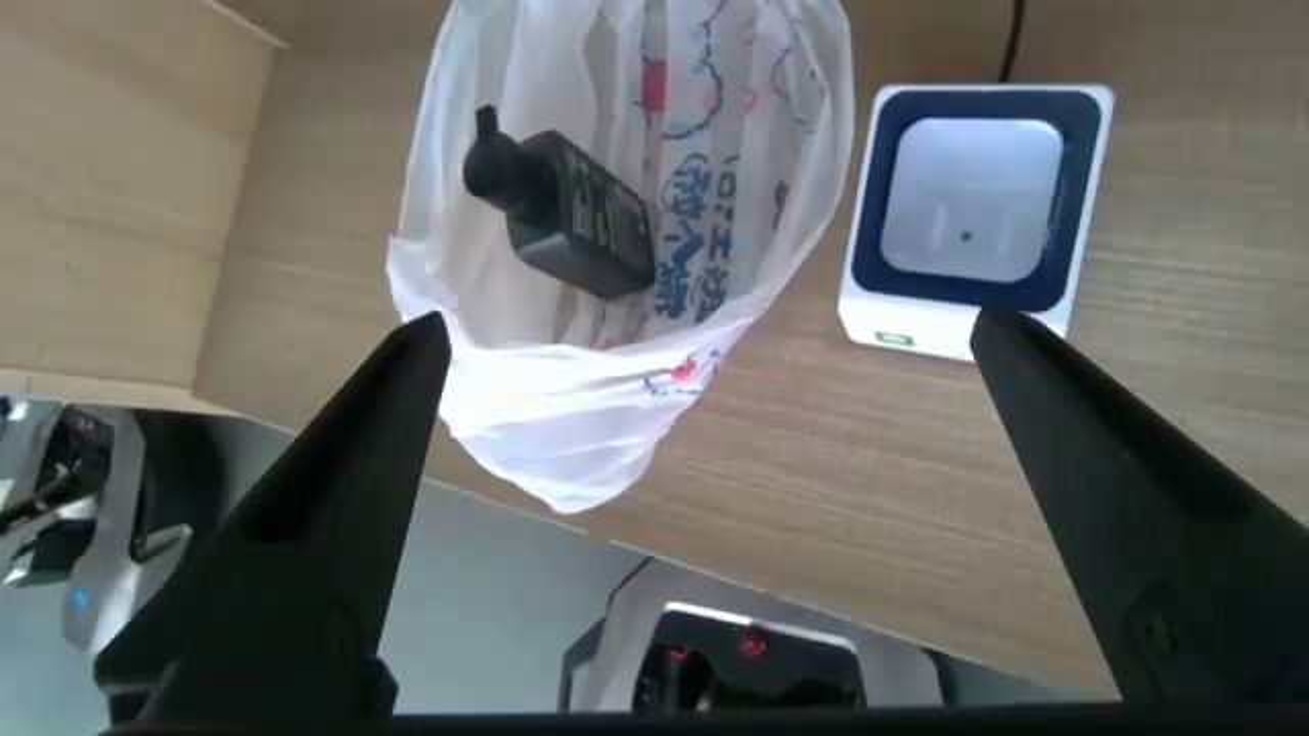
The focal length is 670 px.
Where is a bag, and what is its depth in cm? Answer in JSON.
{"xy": [698, 88], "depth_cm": 41.7}
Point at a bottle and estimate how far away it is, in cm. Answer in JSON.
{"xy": [575, 215], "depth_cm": 33.3}
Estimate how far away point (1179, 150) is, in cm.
30.6
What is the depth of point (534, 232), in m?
0.329
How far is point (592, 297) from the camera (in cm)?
41.9
